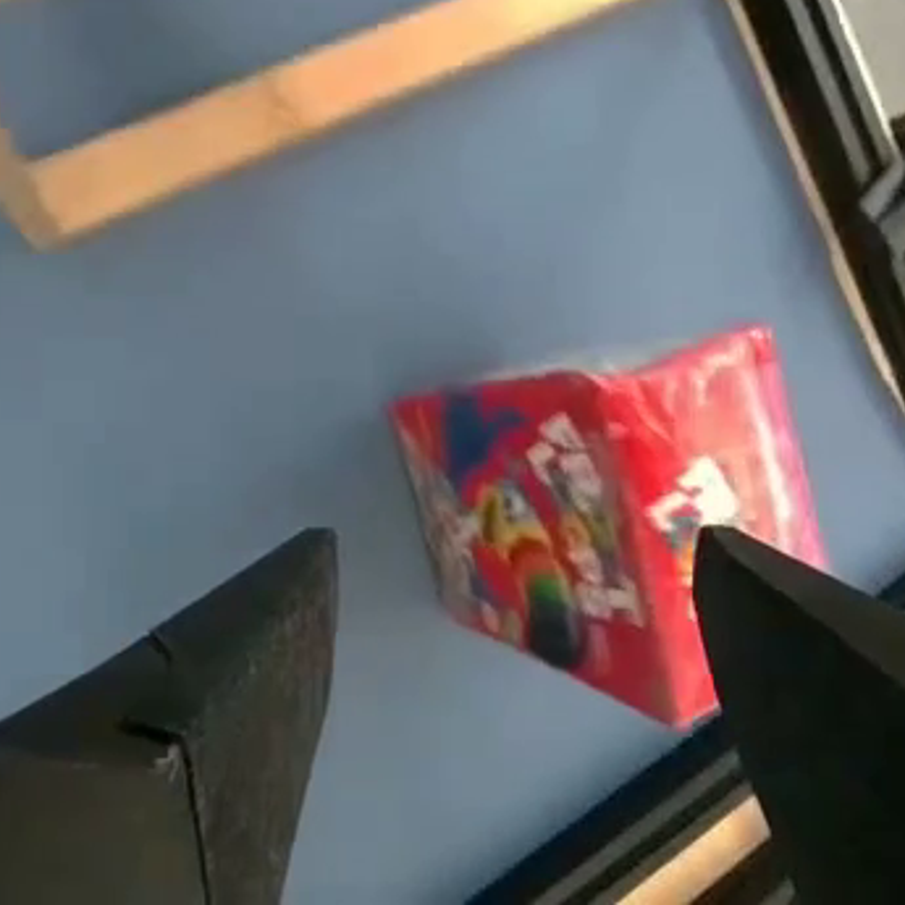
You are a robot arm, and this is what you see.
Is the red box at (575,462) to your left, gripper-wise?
no
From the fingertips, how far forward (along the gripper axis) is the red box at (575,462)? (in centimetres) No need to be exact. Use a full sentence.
In the pointing direction, the distance still to close between the jaws and the red box at (575,462) is 6 cm.
